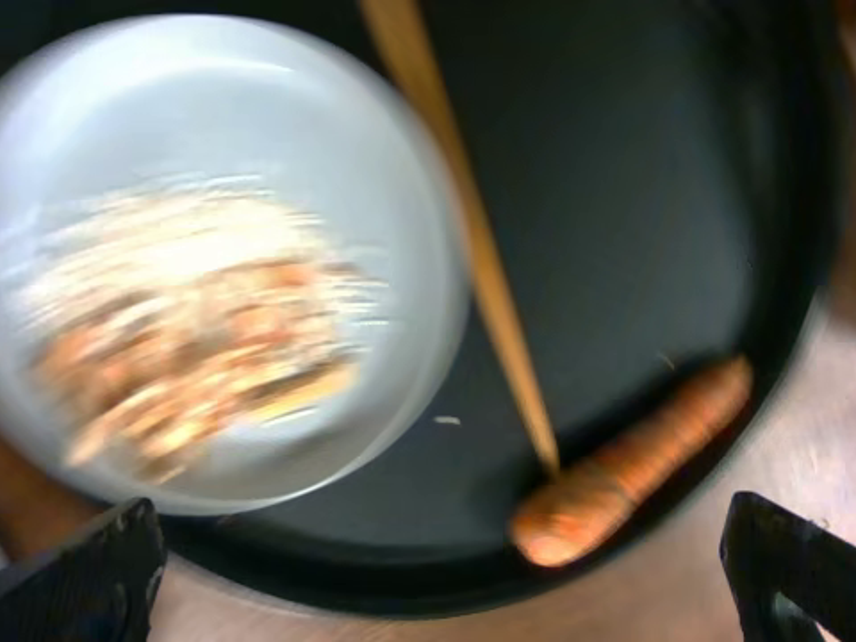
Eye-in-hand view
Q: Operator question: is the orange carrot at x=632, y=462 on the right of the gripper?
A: yes
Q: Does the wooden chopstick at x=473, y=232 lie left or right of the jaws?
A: right
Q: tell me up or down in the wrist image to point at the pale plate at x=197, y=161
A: up
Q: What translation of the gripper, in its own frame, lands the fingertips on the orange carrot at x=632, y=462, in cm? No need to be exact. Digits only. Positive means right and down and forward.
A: 8, 10, 13
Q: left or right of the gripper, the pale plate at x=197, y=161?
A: left
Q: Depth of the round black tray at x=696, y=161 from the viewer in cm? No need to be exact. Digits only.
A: 26
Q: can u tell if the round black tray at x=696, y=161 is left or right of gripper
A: right
